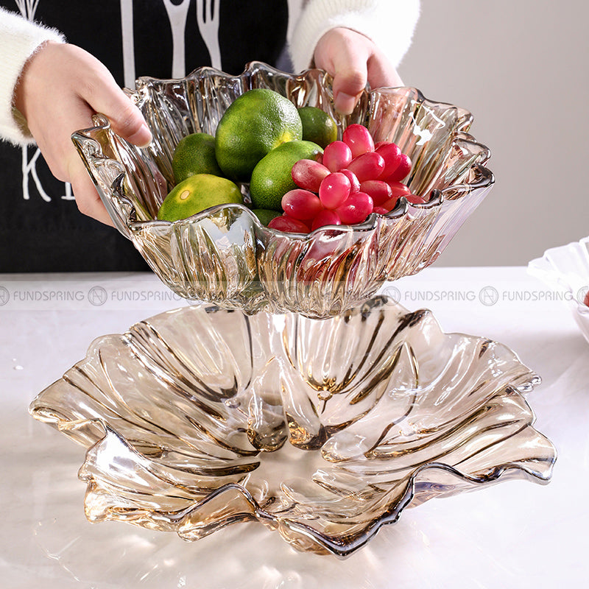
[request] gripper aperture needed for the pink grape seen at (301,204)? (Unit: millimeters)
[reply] 17
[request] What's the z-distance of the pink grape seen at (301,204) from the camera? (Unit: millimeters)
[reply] 593
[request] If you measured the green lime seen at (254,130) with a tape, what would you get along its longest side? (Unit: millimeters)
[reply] 60
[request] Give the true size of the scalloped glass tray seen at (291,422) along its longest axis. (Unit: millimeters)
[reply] 321
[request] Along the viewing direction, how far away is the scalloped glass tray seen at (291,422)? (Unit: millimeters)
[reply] 686
